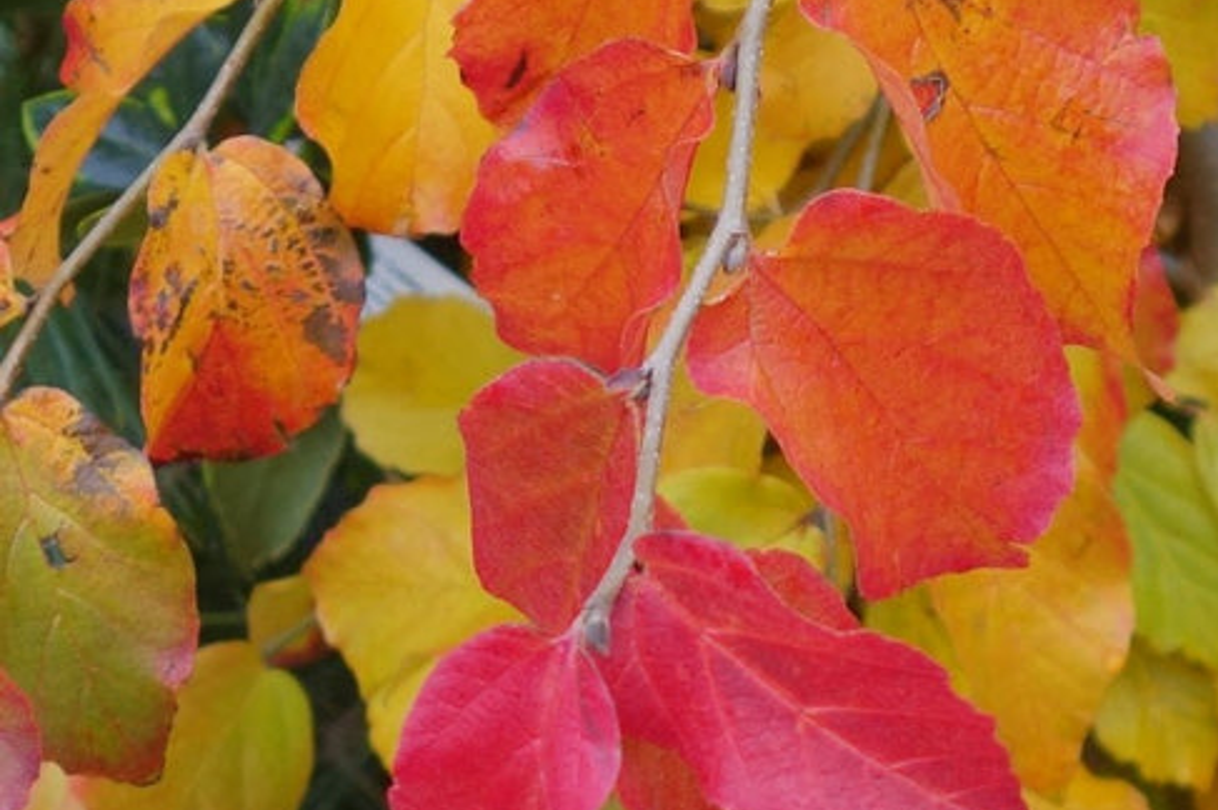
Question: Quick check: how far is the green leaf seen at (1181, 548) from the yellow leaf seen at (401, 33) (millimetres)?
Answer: 316 mm.

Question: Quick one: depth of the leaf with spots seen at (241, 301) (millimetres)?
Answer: 498 mm.

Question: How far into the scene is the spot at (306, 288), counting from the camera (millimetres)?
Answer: 503 mm.

